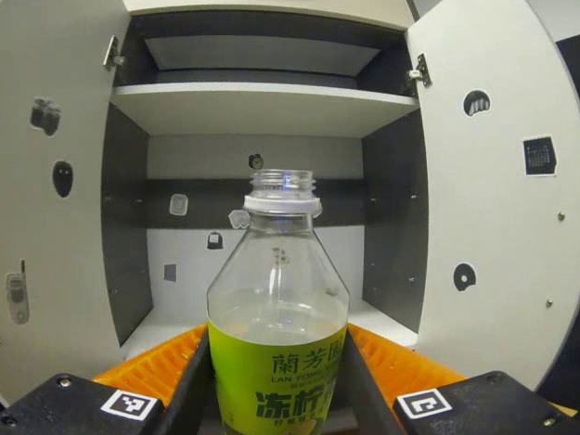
Q1. Which of the spot at (207, 342) and the shelf at (259, 108) is at the front, depth-wise?
A1. the spot at (207, 342)

Q2. Determine whether the spot at (388, 126) is positioned farther from the camera than the spot at (467, 111). Yes or no?
A2. yes

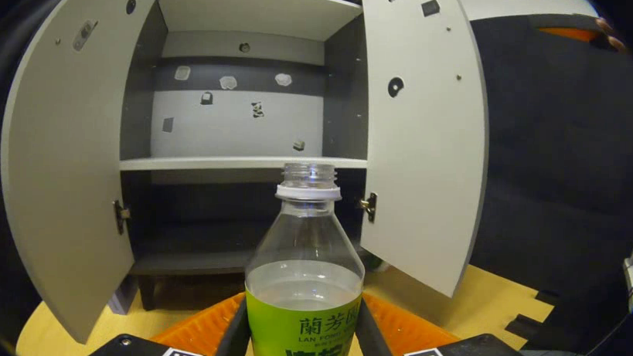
Q3. Which of the wooden tabletop at (475, 300) and the cabinet at (242, 22) is at the front, depth-wise?
A3. the wooden tabletop

Q4. Determine whether the bottle at (304, 293) is positioned farther from the camera than the spot at (336, 6). Yes or no?
A4. no

